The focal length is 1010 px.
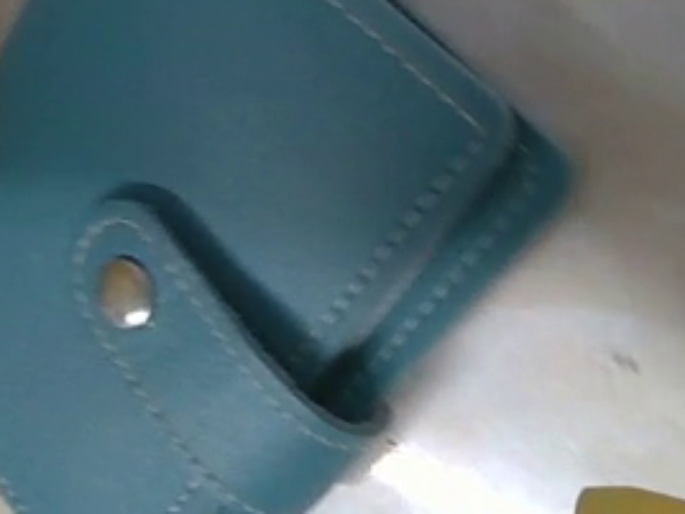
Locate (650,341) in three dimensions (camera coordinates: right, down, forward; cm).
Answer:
(3.6, 1.0, 12.3)

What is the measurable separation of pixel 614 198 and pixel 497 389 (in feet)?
0.097

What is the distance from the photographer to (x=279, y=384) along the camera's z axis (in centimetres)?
12.9

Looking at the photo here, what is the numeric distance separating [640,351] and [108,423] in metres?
0.076

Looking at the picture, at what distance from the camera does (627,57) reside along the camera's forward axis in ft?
0.389

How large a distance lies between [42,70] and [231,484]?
0.066m

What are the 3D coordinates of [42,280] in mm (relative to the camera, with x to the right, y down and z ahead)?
(-46, 4, 151)

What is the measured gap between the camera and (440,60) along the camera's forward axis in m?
0.117

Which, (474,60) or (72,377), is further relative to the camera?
(72,377)

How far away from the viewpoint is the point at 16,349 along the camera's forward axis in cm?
15.7

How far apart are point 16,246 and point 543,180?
0.269 feet

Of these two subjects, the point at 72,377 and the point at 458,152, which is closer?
the point at 458,152

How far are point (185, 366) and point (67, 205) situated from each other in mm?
31

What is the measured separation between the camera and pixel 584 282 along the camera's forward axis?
12.6 centimetres

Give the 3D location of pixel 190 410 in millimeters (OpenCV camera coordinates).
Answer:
(-21, 20, 136)

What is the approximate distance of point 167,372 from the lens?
137 millimetres

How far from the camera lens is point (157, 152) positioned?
13.6 centimetres

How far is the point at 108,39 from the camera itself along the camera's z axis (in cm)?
13.8

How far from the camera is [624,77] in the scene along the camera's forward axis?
0.391 feet
